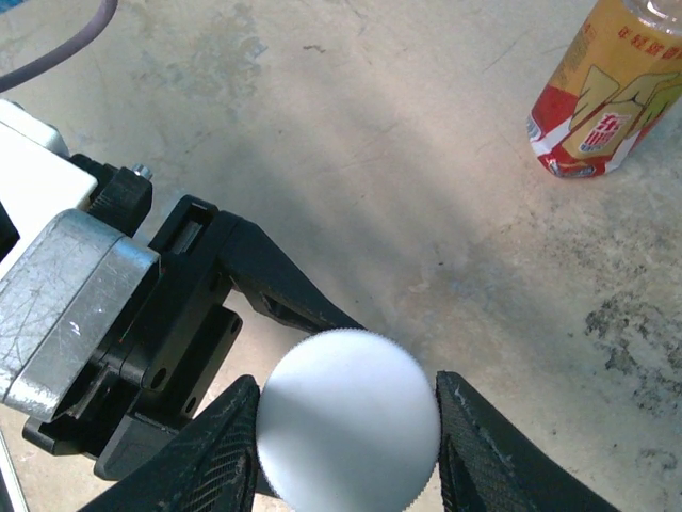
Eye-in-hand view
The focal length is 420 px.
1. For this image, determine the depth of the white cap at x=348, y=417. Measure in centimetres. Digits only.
8.5
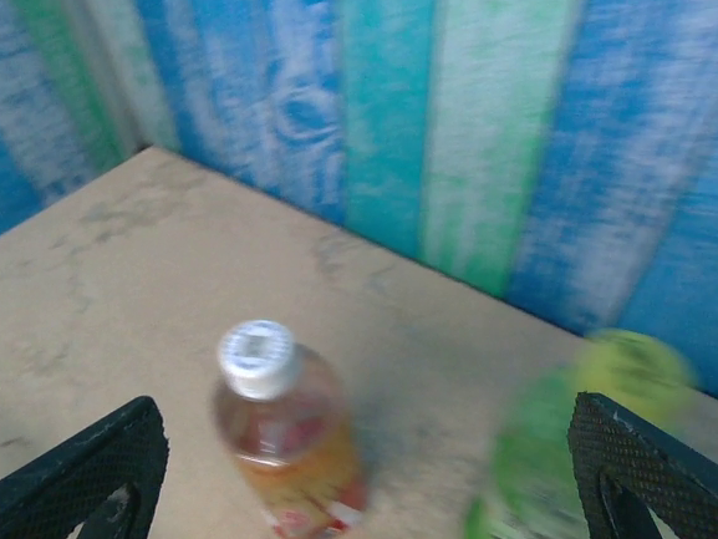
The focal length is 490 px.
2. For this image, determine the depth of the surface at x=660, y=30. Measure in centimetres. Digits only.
27.1
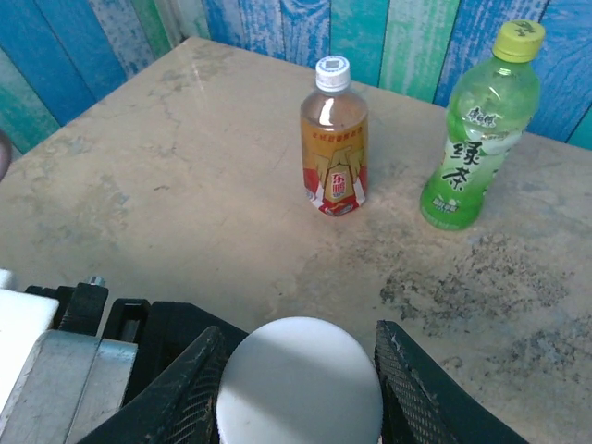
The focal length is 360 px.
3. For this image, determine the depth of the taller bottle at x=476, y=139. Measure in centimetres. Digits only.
30.5
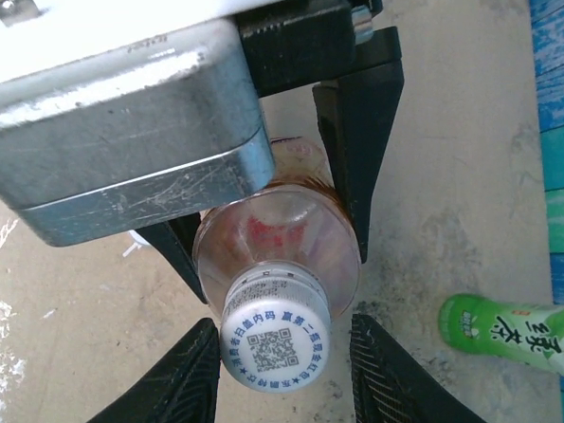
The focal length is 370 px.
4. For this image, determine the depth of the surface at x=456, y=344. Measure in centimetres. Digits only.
41.7
